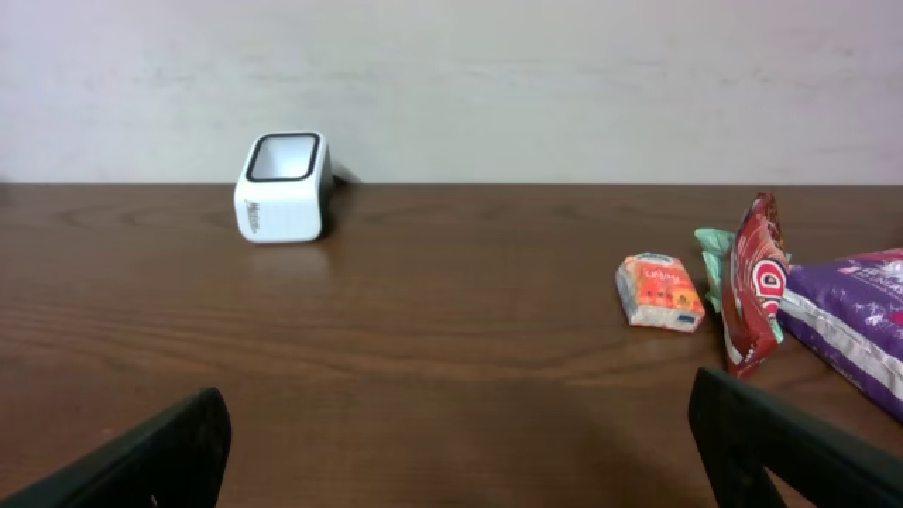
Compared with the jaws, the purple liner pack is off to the right.
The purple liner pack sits 0.305 m from the camera.
